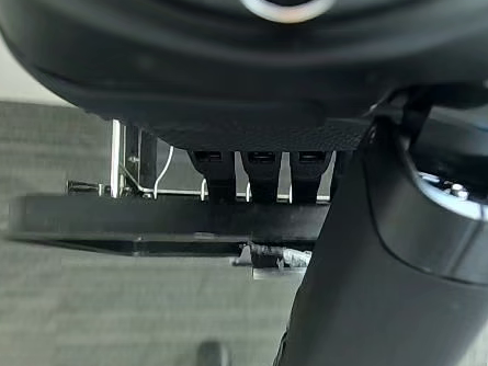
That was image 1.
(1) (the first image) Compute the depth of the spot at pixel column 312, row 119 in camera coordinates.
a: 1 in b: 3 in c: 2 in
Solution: b: 3 in
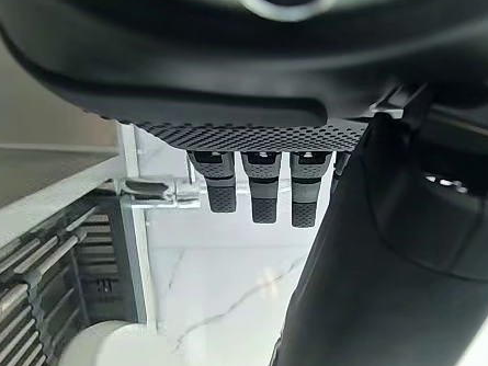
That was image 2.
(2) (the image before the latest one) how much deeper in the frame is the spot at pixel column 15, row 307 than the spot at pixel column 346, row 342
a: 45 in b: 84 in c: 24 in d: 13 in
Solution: c: 24 in
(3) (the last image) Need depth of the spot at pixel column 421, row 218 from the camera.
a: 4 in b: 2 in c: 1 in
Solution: b: 2 in
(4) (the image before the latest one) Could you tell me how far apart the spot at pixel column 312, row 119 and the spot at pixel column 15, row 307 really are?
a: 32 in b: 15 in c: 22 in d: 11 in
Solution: a: 32 in
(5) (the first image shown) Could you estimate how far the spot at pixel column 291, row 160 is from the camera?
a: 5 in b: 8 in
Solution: a: 5 in
